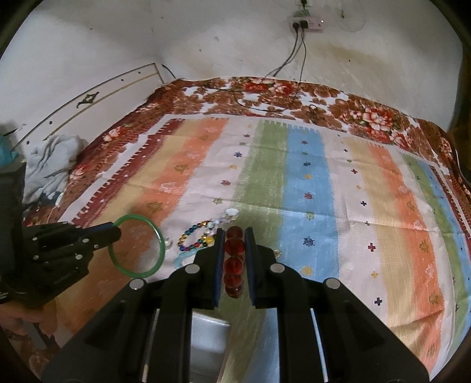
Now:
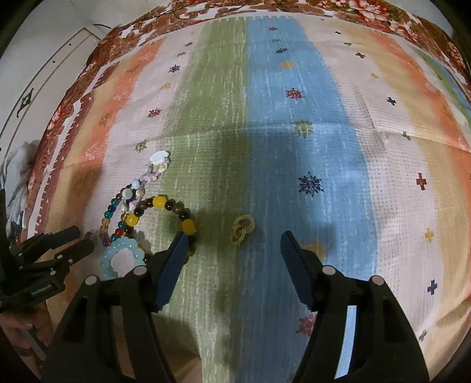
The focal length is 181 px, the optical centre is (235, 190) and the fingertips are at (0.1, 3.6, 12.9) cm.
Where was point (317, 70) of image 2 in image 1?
[324, 182]
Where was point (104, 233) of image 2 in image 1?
[182, 243]
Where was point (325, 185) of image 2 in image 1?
[315, 243]
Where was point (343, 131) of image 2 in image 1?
[329, 219]
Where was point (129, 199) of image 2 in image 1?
[210, 228]
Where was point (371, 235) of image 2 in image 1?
[335, 267]
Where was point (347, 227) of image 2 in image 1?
[323, 263]
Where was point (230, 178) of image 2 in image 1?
[271, 233]
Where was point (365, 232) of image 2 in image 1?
[333, 265]
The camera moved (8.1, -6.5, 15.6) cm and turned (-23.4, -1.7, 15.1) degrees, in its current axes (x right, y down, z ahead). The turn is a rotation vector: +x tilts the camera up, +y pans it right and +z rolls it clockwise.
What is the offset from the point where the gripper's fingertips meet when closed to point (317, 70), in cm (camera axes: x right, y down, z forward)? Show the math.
In image 1: (324, 182)
Lens distortion: too large to triangulate
Estimated depth ≈ 19.3 cm
Right of the camera ≈ 11.4 cm
Down from the camera ≈ -16.8 cm
Offset = (right, down, depth) - fingertips = (11.4, -16.8, 19.3) - (0.1, 3.6, 12.9) = (11.3, -20.4, 6.4) cm
Is that point where the fingertips would close? no
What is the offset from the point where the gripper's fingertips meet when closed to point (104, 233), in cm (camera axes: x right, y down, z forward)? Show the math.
In image 1: (182, 243)
Lens distortion: too large to triangulate
Estimated depth ≈ 17.4 cm
Right of the camera ≈ -16.1 cm
Down from the camera ≈ 5.3 cm
Offset = (right, down, depth) - fingertips = (-16.1, 5.3, 17.4) - (0.1, 3.6, 12.9) = (-16.2, 1.7, 4.5) cm
Is that point where the fingertips would close? no
